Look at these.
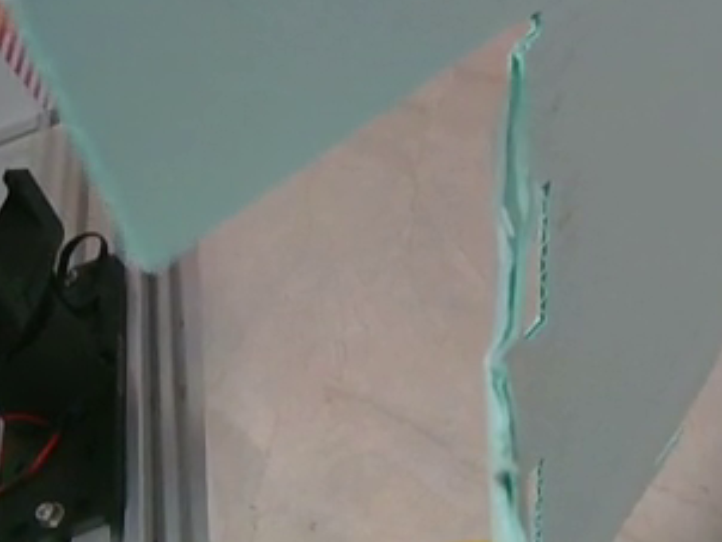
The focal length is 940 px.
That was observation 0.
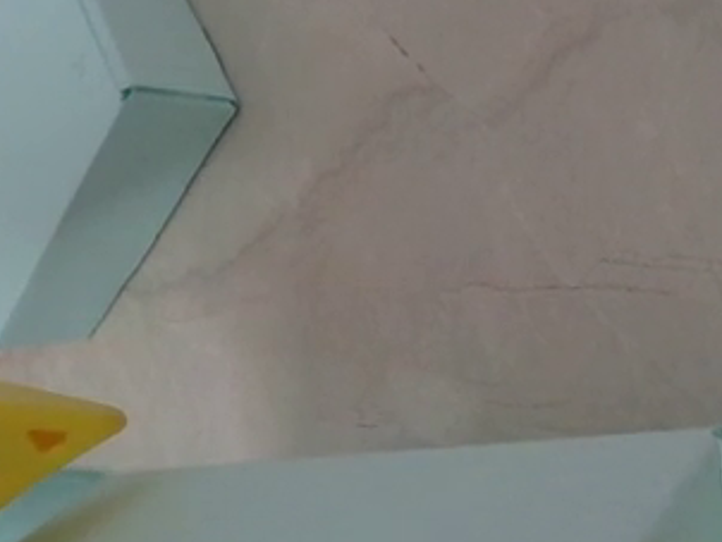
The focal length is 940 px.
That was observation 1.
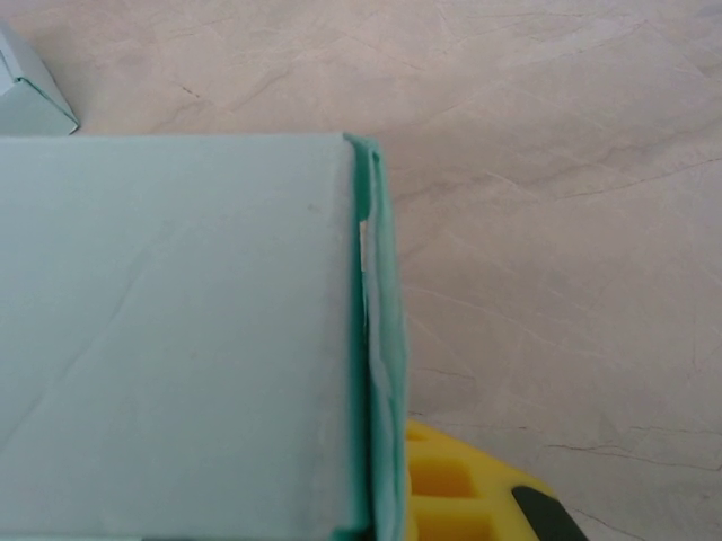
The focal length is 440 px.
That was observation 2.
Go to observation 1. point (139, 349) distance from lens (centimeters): 39.7
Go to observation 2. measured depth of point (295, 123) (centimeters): 23.9
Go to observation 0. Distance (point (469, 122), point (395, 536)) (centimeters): 29.1
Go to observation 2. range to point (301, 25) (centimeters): 26.9
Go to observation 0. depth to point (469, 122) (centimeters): 62.2
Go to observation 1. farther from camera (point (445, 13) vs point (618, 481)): point (445, 13)
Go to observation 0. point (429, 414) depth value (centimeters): 48.1
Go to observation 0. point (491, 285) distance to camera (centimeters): 52.3
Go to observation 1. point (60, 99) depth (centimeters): 34.5
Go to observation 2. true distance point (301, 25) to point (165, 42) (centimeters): 10.3
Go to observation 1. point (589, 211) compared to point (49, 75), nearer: point (589, 211)
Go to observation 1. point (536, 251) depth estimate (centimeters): 24.2
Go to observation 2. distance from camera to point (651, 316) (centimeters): 15.6
